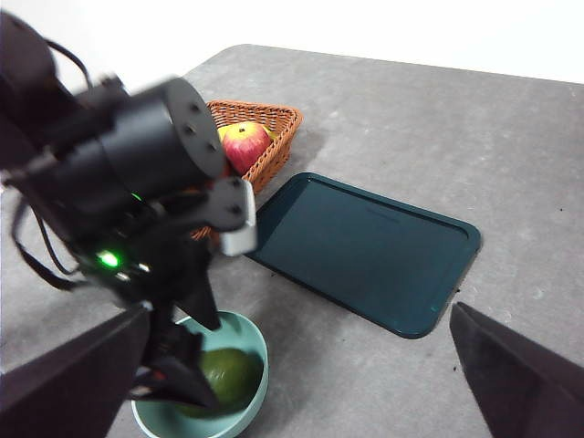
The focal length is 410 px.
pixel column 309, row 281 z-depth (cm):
46
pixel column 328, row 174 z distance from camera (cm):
60
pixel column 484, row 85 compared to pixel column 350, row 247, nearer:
pixel column 350, row 247
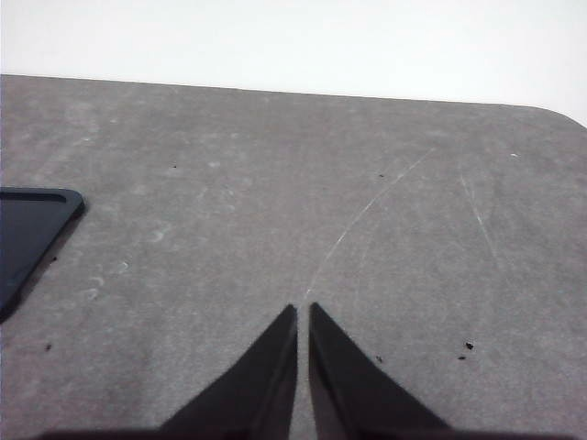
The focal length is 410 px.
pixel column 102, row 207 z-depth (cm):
37
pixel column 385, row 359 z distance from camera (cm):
26
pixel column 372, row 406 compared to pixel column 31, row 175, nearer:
pixel column 372, row 406
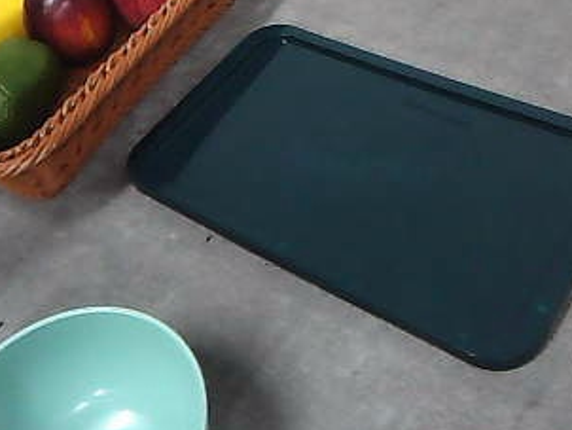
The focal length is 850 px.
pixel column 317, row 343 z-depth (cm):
44
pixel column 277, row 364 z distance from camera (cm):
43
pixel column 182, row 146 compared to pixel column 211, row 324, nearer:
pixel column 211, row 324
